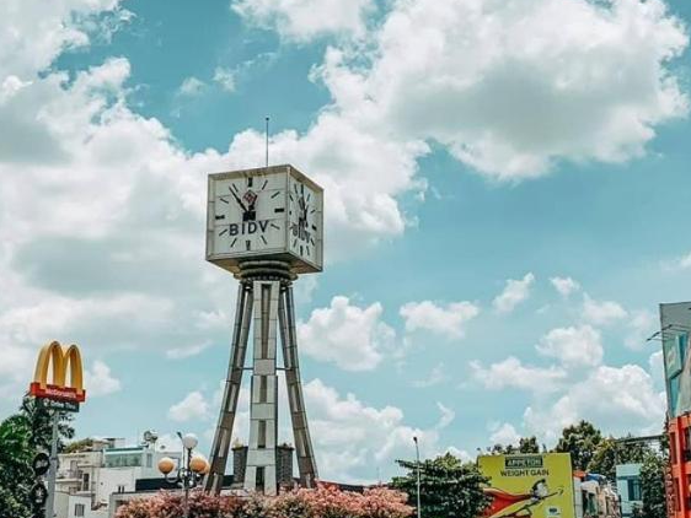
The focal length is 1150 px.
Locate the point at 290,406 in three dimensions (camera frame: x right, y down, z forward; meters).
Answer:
(-2.43, 6.51, 50.78)

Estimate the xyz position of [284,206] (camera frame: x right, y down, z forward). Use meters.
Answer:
(-2.72, -2.34, 50.85)

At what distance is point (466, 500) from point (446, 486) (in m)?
1.76

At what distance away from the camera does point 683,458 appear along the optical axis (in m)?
69.7

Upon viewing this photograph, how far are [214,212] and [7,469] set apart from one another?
22.1 metres

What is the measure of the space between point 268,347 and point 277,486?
6.01 meters

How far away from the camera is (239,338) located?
51.3 metres

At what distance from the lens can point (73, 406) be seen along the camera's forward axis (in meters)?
64.3

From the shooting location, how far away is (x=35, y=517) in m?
62.6

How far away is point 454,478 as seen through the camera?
239 feet

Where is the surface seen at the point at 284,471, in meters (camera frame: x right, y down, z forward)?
(-2.63, 9.15, 49.61)

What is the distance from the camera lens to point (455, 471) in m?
73.2

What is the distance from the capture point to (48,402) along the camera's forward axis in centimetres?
6360

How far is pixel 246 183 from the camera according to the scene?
5188 centimetres

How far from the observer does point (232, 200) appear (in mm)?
51738
